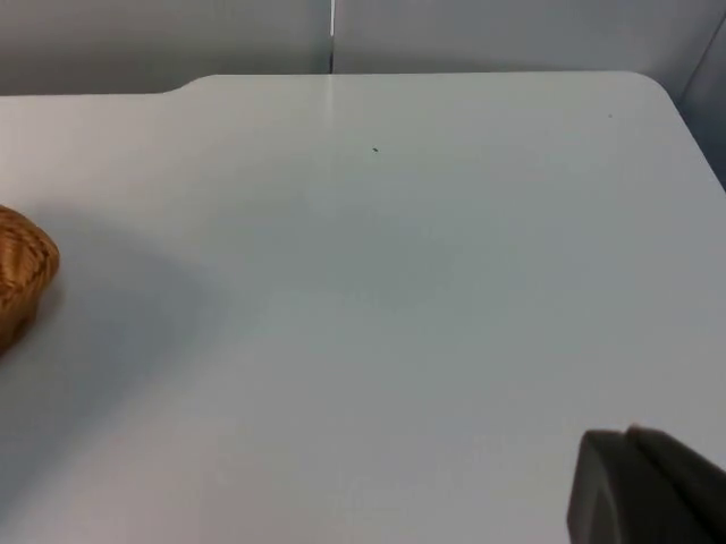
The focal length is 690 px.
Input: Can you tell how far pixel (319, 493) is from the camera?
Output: 450mm.
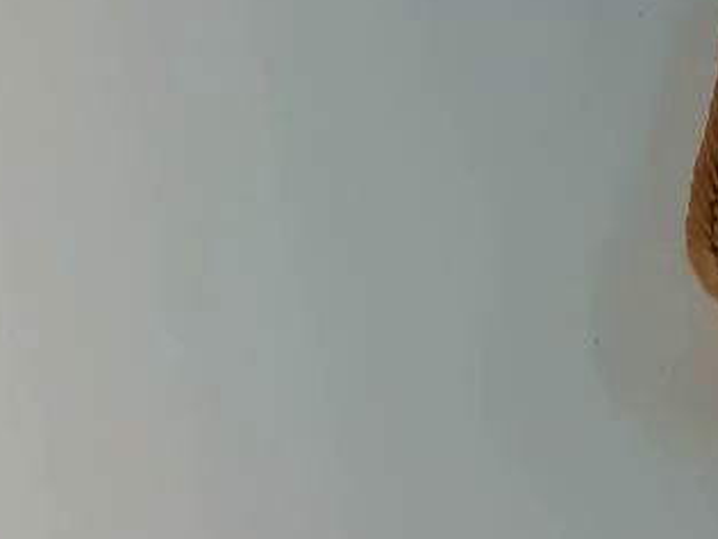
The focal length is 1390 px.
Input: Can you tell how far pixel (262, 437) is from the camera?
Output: 501mm.
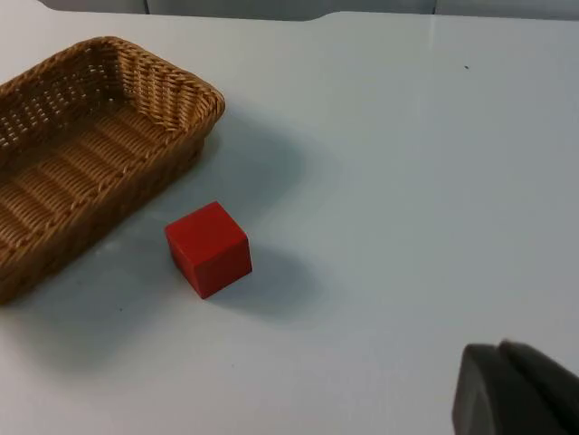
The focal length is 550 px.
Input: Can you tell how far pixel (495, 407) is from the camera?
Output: 92mm.
